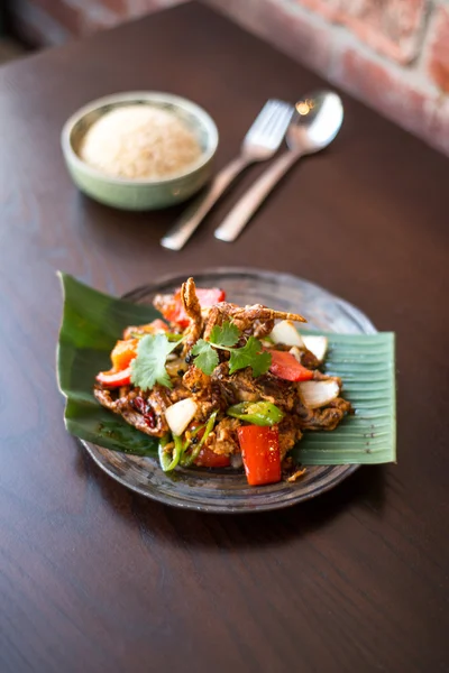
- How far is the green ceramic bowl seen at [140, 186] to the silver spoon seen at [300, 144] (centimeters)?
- approx 18.8 centimetres
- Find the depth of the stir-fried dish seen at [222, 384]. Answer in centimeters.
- I'd estimate 75.7 centimetres.
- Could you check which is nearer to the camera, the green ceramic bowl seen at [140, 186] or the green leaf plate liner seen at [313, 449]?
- The green leaf plate liner, it seems.
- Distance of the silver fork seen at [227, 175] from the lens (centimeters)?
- That's 97.7 centimetres.
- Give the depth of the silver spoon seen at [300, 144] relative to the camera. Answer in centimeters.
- 101.7 centimetres or so.
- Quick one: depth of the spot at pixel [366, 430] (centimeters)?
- Its depth is about 76.0 centimetres.
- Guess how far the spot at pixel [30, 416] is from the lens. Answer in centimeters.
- Its depth is about 78.8 centimetres.
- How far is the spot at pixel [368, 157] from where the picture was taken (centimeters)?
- Roughly 101.1 centimetres from the viewpoint.
